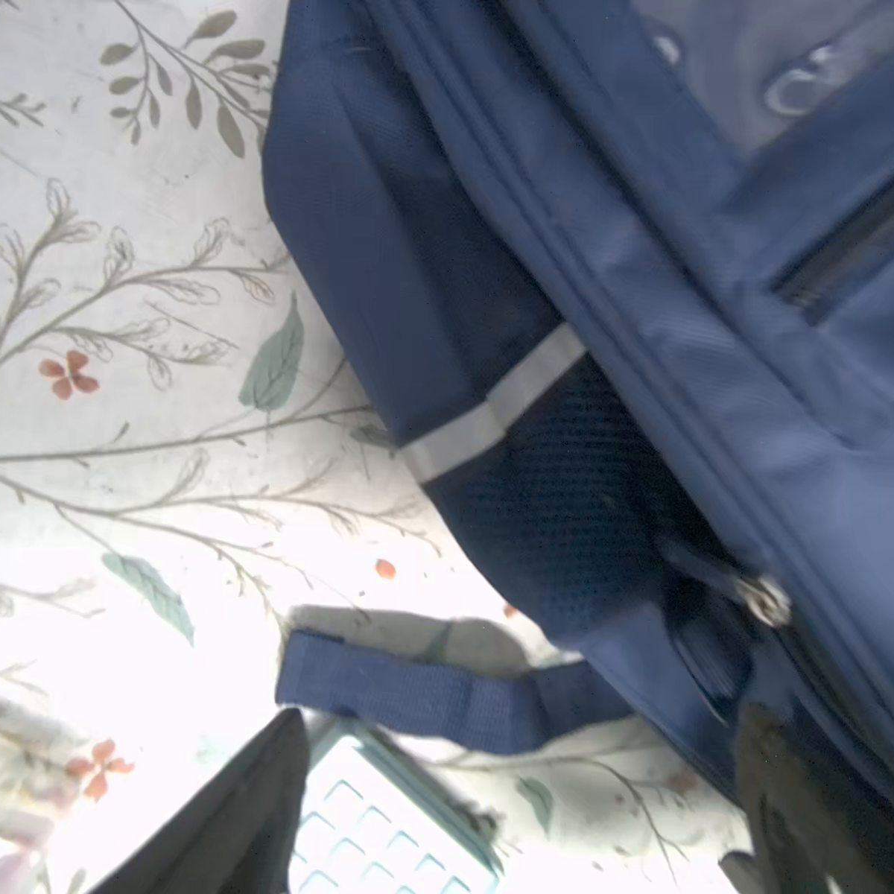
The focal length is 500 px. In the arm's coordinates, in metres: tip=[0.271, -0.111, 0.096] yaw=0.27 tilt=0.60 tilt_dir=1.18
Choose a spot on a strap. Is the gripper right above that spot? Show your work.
Strap: at (492, 715)
Going straight down, the gripper lands at: (417, 602)
Gap right in the image ≈ 0.020 m
Gap up in the image ≈ -0.032 m
Image right, in the arm's axes = (cos(yaw), sin(yaw)) = (cos(0.27), sin(0.27)) = (0.964, 0.267)
Image up, in the arm's axes = (-sin(yaw), cos(yaw)) = (-0.267, 0.964)
Move = gap right × image right + gap up × image up = 0.020 × (0.964, 0.267) + (-0.032) × (-0.267, 0.964) = (0.028, -0.026) m
New position = tip + move = (0.271, -0.111) + (0.028, -0.026) = (0.299, -0.137) m
Distance to move = √(0.028² + (-0.026)²) = 0.038 m
Lined up (within 0.02 m)? 0.038 ≥ 0.02, so no
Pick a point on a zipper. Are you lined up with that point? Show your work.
Zipper: at (864, 240)
Going straight down, the gripper lands at: (417, 602)
Gap right in the image ≈ 0.063 m
Gap up in the image ≈ 0.087 m
Image right, in the arm's axes = (cos(yaw), sin(yaw)) = (cos(0.27), sin(0.27)) = (0.964, 0.267)
Image up, in the arm's axes = (-sin(yaw), cos(yaw)) = (-0.267, 0.964)
Move = gap right × image right + gap up × image up = 0.063 × (0.964, 0.267) + 0.087 × (-0.267, 0.964) = (0.038, 0.101) m
New position = tip + move = (0.271, -0.111) + (0.038, 0.101) = (0.309, -0.010) m
Distance to move = √(0.038² + 0.101²) = 0.108 m
Lined up (within 0.02 m)? 0.108 ≥ 0.02, so no
